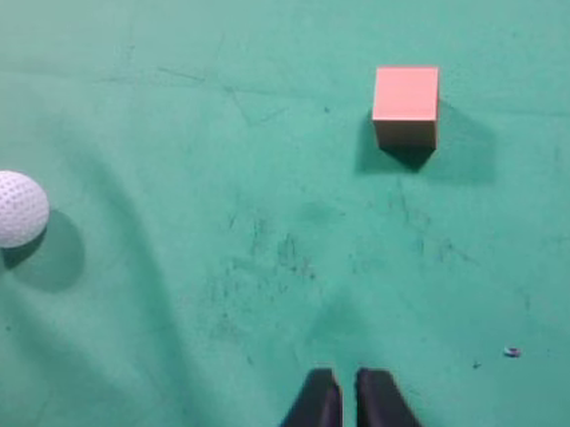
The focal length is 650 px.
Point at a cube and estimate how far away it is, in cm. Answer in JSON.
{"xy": [407, 90], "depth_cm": 32.3}
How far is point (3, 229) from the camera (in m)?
0.328
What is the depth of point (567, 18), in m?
0.355
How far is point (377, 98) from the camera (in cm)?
32.5
